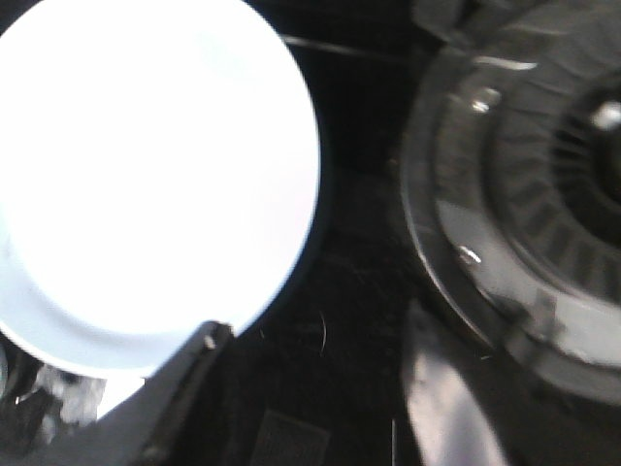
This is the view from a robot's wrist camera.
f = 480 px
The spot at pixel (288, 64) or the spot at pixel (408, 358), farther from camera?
The spot at pixel (288, 64)
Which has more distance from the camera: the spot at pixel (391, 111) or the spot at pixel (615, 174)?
The spot at pixel (391, 111)
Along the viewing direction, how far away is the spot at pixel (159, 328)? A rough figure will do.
~219 mm
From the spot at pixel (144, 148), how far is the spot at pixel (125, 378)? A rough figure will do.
~107 mm
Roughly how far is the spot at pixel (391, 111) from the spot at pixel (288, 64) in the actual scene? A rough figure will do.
~52 mm
